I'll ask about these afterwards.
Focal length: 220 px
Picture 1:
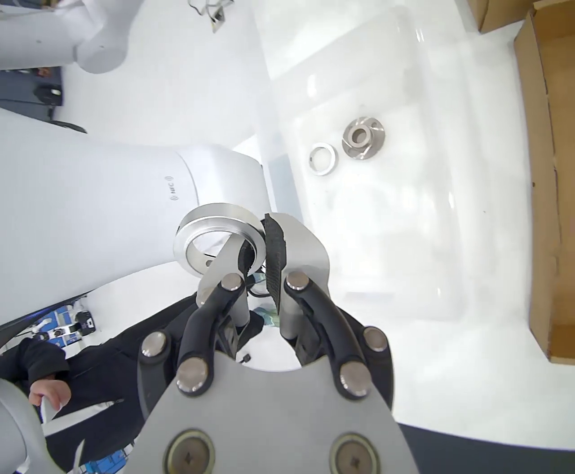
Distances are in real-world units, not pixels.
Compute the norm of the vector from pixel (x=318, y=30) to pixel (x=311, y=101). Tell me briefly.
About 101 mm.
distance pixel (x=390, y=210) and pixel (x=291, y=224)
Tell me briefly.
The distance is about 237 mm.
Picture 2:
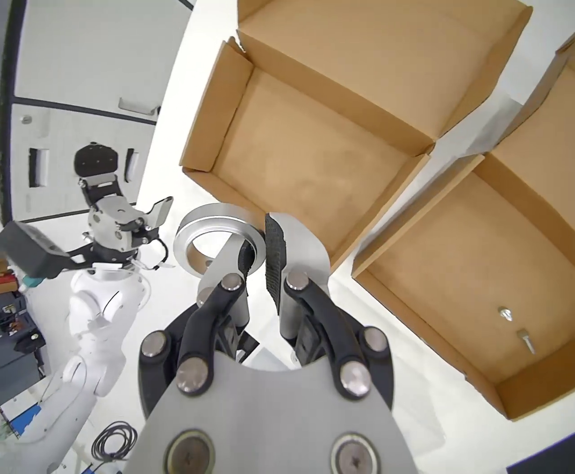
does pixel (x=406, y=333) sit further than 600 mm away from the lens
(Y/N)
N
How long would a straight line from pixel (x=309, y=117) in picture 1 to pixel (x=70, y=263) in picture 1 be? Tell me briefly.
Looks like 372 mm.
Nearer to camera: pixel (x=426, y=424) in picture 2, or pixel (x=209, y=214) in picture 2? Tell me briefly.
Pixel (x=209, y=214) in picture 2 is closest.
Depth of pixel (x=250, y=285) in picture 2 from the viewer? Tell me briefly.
470 mm from the camera.
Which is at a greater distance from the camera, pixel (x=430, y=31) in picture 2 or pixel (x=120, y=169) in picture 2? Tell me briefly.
That would be pixel (x=120, y=169) in picture 2.
